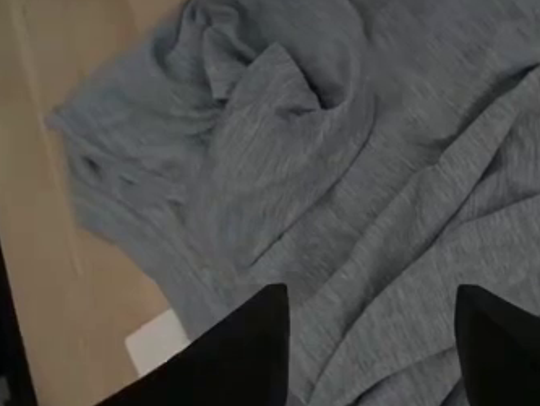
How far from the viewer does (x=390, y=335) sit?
22.7cm

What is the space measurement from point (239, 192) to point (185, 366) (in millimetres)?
235

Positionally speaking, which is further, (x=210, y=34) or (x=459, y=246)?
(x=210, y=34)

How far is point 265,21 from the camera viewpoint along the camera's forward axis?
28.4cm

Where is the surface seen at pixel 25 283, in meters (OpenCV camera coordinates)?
(-0.163, 0.054, 0.365)

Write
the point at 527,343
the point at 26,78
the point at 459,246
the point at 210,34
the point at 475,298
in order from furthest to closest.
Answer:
the point at 26,78 > the point at 210,34 > the point at 459,246 > the point at 475,298 > the point at 527,343

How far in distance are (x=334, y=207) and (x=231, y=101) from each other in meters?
0.079

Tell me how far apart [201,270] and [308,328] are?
85 millimetres

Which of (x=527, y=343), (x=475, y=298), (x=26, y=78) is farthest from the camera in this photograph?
(x=26, y=78)

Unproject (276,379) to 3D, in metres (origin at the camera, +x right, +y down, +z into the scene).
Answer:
(0.001, 0.029, 0.087)

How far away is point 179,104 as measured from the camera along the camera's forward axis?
0.320 m

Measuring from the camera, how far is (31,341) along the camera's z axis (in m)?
0.358

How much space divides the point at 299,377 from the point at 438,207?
0.361ft

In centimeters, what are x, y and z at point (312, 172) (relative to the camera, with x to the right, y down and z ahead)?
(2.4, -1.6, 28.7)

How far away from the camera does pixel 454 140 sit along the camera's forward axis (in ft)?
0.801

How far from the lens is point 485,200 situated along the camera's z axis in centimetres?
23.7

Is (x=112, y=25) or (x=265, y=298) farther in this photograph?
(x=112, y=25)

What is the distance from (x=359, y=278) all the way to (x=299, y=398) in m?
0.074

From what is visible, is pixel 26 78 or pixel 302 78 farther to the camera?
pixel 26 78

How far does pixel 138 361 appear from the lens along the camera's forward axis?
32.2cm

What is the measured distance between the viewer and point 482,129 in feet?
0.776

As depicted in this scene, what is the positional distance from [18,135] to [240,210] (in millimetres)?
182

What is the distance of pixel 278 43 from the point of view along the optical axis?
0.279 metres
